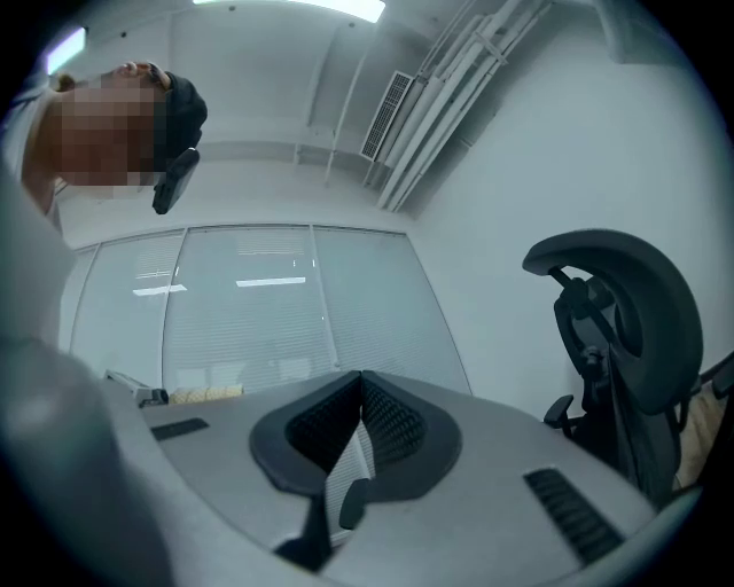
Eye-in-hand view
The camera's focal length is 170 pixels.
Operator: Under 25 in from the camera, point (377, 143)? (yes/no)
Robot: no
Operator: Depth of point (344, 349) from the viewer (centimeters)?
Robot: Its depth is about 111.0 cm.
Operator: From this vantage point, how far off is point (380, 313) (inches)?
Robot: Somewhere near 52.7 in.
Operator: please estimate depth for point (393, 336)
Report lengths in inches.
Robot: Point (393, 336) sits about 50.6 in away.
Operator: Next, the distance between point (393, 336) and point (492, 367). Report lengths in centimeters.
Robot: That's roughly 92.7 cm.
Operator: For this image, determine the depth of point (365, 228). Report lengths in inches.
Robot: Approximately 67.4 in.
